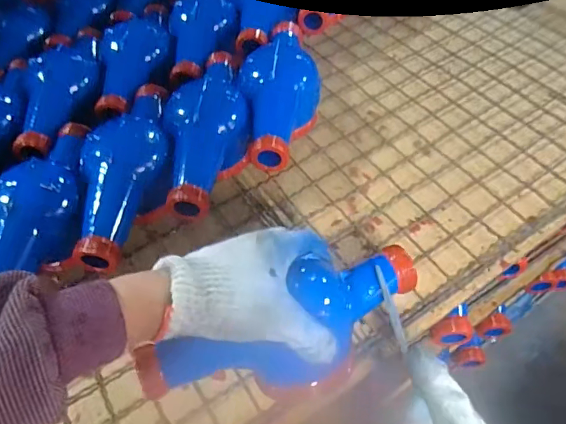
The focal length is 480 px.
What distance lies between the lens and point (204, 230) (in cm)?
50.2

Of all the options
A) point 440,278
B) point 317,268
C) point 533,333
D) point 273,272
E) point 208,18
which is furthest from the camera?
point 533,333

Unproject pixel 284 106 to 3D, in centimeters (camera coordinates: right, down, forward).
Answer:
(0.2, -11.2, 50.3)

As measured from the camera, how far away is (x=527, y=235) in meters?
0.47

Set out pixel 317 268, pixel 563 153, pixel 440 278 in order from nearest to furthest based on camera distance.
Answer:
pixel 317 268 → pixel 440 278 → pixel 563 153

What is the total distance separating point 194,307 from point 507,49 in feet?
1.85

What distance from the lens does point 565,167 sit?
511 millimetres

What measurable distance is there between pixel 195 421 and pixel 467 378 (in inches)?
18.12

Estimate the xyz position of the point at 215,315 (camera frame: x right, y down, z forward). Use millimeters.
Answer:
(-42, 65, 299)

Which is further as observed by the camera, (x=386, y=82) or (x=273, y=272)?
(x=386, y=82)

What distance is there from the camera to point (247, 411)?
0.40m

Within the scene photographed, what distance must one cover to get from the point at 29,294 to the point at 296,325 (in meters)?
0.15

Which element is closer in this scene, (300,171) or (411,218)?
(411,218)

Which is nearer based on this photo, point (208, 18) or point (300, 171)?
point (300, 171)

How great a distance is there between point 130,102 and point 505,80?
45.8cm

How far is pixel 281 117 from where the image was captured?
499 mm

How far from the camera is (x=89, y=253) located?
1.396ft

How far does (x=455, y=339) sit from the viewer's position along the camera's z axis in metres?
0.46

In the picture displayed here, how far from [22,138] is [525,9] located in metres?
0.69

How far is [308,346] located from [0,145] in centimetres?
42.7

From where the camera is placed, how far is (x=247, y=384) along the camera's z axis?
411 millimetres

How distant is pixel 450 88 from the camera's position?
600 mm

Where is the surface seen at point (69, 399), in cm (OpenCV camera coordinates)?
(-18.4, 16.2, 41.1)
